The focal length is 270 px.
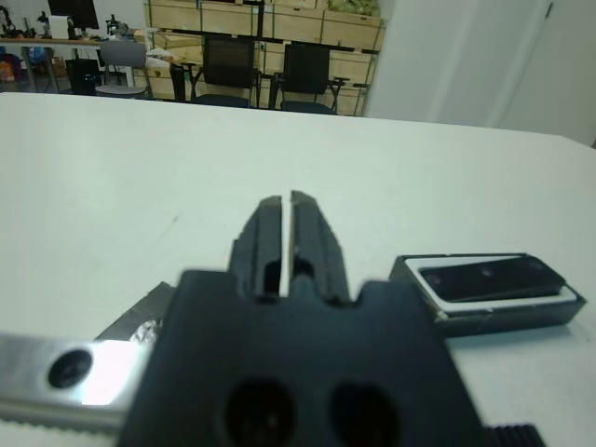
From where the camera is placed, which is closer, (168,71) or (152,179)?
(152,179)

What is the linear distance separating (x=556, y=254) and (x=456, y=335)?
0.562 feet

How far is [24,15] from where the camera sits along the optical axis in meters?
2.817

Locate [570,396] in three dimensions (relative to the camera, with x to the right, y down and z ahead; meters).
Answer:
(0.147, 0.087, 0.131)

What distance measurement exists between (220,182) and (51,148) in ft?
0.736

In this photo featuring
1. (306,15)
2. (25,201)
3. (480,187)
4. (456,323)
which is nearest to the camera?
(456,323)

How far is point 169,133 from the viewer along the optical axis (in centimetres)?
42.2

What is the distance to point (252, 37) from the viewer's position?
7.978 feet

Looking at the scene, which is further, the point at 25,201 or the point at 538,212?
the point at 538,212

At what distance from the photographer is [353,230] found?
242 millimetres

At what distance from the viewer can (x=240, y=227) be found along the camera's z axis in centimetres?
23.2

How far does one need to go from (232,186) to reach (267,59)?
2.477m

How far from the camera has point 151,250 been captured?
19.9cm

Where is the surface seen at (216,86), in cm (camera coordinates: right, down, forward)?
(-56.5, -120.3, 238.5)

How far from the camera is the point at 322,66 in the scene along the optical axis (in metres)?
2.255

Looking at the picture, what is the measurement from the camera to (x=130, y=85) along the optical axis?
2.434m

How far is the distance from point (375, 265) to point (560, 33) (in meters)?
2.946
